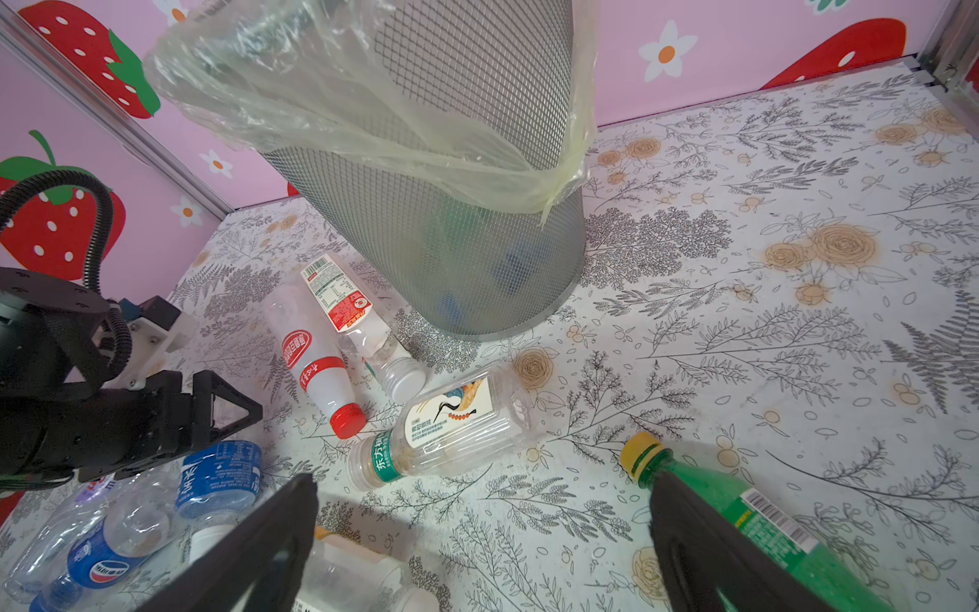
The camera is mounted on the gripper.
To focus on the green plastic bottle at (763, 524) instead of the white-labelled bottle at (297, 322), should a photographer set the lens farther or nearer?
nearer
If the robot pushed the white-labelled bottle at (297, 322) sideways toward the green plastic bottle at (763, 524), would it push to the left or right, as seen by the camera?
right
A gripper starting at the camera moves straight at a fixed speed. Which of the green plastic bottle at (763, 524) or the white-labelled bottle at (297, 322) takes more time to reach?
the white-labelled bottle
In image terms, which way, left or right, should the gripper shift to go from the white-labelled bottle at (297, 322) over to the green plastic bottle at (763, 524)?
right
